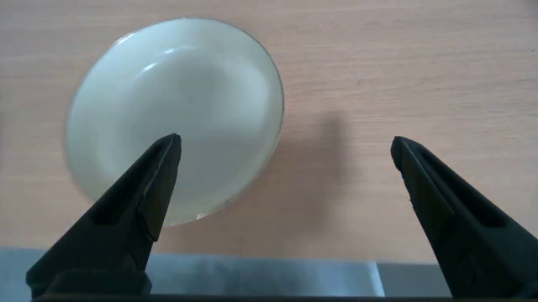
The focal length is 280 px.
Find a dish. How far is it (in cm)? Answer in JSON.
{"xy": [176, 117], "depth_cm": 18.6}
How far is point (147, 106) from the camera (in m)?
0.191
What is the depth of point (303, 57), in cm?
19.8
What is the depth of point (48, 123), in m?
0.192
